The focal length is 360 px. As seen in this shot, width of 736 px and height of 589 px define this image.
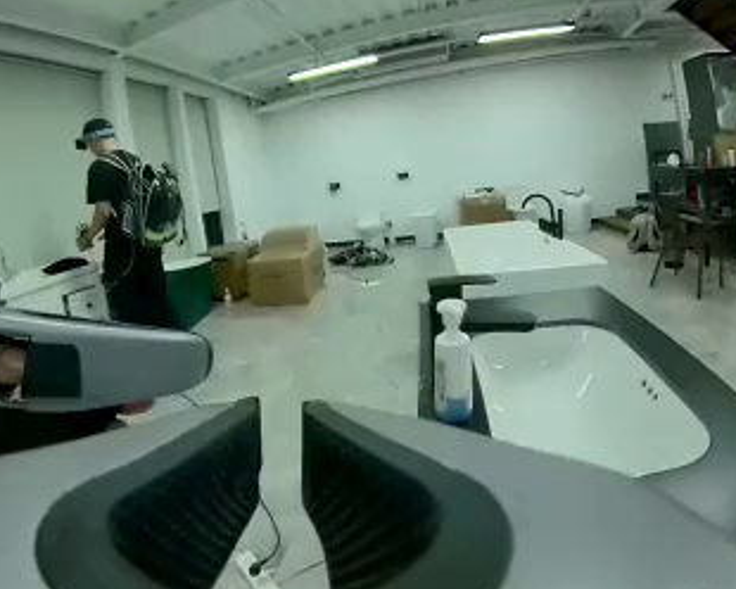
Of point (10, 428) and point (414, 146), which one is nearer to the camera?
point (10, 428)

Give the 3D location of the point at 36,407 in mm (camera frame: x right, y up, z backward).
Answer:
(-127, -53, -106)

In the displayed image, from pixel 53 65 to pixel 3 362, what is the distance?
145.72 inches

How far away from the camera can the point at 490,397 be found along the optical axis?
28.25 inches

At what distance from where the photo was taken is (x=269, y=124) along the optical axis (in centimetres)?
453.0

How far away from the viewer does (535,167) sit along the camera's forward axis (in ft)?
15.68

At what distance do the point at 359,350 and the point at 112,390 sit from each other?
8.025ft

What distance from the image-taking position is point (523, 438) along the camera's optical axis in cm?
60.9

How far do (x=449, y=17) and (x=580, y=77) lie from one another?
2.27 metres

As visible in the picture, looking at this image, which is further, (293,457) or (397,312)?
(397,312)

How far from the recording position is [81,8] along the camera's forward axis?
1.69 metres

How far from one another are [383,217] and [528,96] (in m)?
2.67

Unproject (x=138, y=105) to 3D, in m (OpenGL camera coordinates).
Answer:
(-2.376, 1.976, -2.936)

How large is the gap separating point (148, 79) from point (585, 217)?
18.269 feet

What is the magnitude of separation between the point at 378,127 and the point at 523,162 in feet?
6.81

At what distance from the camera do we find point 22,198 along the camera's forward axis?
1.85 metres

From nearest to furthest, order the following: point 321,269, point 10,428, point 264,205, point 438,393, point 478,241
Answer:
1. point 10,428
2. point 438,393
3. point 478,241
4. point 321,269
5. point 264,205

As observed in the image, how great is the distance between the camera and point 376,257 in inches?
183.77

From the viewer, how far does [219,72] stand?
369.0 cm

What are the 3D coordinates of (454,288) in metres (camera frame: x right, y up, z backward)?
(0.130, 0.007, -0.555)

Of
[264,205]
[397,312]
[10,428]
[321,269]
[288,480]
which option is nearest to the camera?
[10,428]

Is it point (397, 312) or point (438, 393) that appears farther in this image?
point (397, 312)

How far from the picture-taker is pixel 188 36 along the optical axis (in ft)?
8.94
